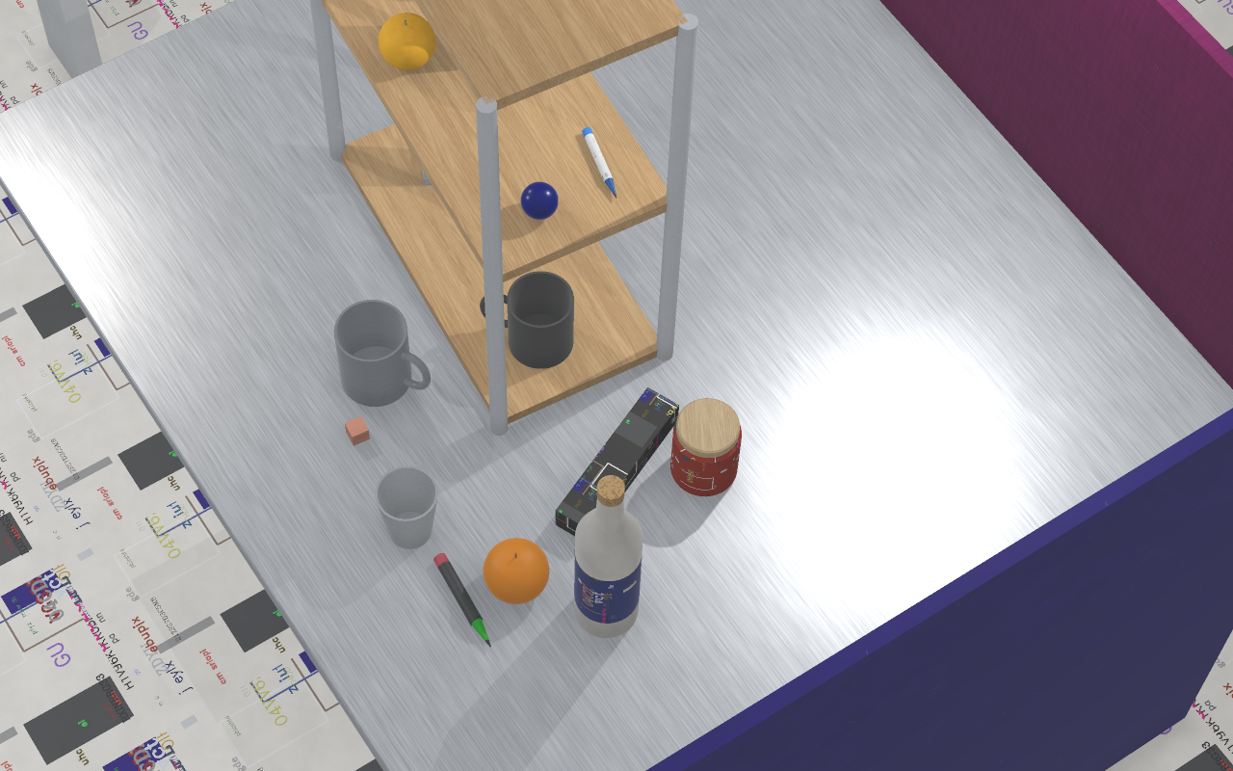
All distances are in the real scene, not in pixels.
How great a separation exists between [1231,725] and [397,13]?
1.693 metres

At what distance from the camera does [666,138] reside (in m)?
3.309

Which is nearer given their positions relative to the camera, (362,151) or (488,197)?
(488,197)

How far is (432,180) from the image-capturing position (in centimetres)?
286.4

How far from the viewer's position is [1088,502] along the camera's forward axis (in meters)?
2.674

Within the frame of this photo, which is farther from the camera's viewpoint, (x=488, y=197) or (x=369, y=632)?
(x=369, y=632)

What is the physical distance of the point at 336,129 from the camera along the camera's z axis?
10.564ft

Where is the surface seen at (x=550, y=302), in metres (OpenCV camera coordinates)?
(-0.082, -0.104, 3.114)

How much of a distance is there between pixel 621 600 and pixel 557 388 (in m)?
0.343

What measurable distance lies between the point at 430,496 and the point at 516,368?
22.9cm

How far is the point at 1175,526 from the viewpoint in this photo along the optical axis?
9.493 ft

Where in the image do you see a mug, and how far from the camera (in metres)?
[539,319], 3.136 metres

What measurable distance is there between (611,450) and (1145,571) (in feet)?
2.140

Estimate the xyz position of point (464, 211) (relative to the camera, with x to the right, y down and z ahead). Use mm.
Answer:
(-172, -197, 2835)

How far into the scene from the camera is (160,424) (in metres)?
3.077

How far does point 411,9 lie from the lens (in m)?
2.983

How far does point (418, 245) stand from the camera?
3194mm

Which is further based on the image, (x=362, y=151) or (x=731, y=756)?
(x=362, y=151)

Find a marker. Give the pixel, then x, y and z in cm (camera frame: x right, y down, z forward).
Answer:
(460, 595), at (-18.3, 24.6, 294.3)
